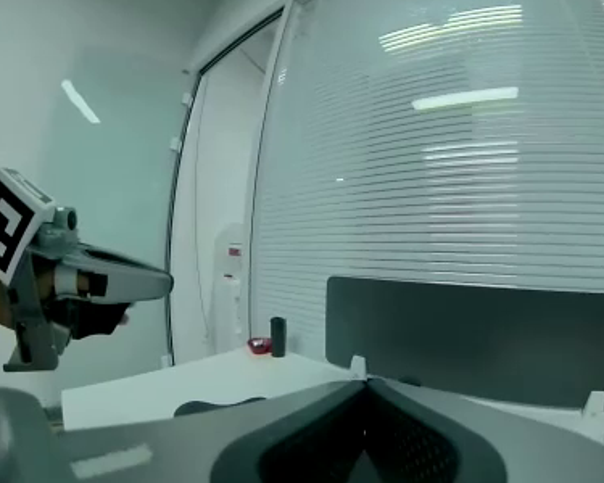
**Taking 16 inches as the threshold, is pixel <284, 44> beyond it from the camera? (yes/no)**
yes

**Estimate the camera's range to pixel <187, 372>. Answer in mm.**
581 millimetres

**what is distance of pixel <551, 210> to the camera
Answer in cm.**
31.8 centimetres

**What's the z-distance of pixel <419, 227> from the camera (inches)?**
20.0 inches

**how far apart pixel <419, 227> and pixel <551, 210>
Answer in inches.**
11.4 inches

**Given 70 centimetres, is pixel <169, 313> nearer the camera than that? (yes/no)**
no

